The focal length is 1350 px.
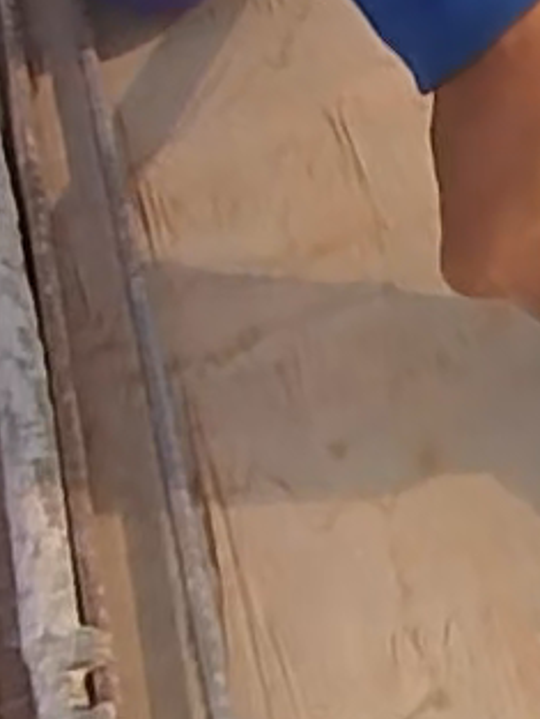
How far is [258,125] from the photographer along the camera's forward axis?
78.8cm

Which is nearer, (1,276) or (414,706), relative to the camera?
(414,706)

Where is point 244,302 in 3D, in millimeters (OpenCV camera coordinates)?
(-14, -32, 740)

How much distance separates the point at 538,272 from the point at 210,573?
12.89 inches

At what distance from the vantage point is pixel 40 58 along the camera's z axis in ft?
2.647

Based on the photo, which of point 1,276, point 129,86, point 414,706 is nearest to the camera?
point 414,706

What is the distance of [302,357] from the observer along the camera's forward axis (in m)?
0.722

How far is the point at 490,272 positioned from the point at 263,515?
0.324 meters

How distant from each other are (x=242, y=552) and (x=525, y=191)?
13.45 inches

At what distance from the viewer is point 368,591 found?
2.203 feet

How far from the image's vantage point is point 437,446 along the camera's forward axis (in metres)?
0.700

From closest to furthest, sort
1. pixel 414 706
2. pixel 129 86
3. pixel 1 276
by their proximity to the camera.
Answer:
pixel 414 706, pixel 1 276, pixel 129 86

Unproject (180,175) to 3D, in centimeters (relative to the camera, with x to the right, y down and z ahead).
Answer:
(-5.2, -10.6, 77.6)

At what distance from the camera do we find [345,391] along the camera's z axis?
71.3cm

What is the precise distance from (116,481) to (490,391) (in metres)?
0.198

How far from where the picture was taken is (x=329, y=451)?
0.702 m

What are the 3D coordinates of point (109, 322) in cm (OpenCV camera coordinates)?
(-8.8, -2.1, 75.1)

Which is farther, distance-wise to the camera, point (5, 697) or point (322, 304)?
point (322, 304)

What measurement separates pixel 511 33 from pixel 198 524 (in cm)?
35.9

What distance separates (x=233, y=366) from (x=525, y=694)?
219 mm

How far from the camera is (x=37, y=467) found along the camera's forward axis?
0.671 m

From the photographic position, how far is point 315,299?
2.398 ft

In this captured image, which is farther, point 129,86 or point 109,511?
point 129,86
